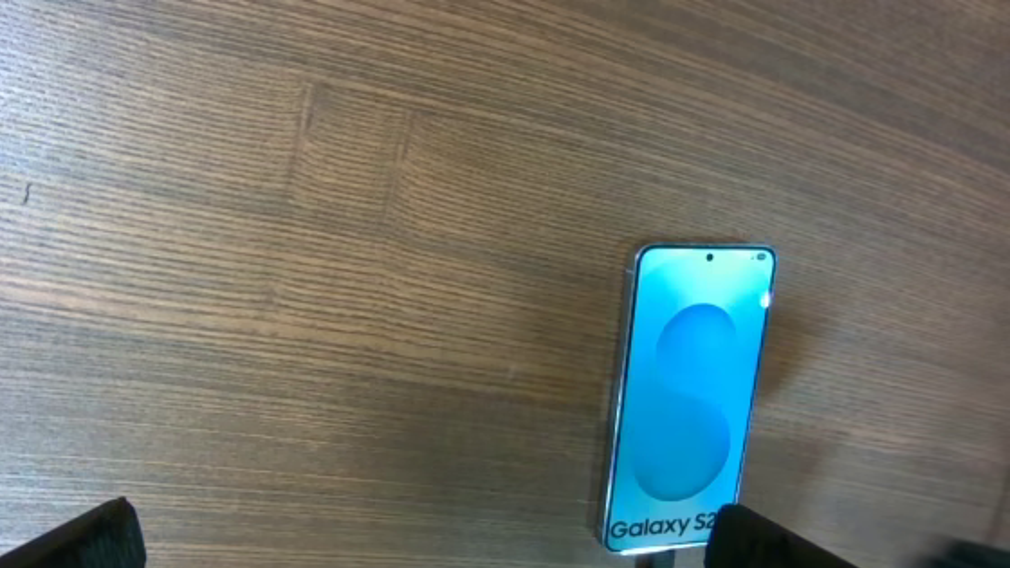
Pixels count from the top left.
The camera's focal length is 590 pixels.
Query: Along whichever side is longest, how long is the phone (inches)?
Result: 5.7
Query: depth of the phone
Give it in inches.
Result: 9.9
